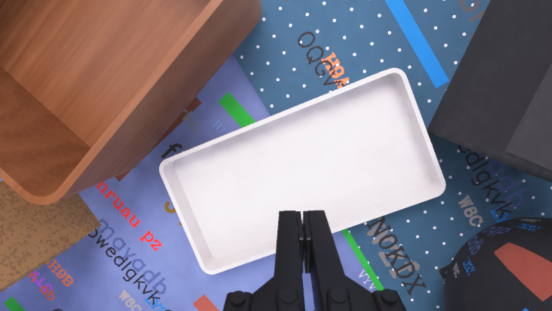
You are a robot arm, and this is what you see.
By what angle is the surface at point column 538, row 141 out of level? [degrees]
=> Approx. 0°
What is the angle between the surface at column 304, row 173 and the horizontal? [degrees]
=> Approx. 0°
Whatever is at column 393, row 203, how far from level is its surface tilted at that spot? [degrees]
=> Approx. 89°
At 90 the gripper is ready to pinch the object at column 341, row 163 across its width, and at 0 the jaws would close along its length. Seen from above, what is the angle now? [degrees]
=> Approx. 21°
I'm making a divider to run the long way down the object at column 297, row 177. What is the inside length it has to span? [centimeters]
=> Approx. 13.3 centimeters
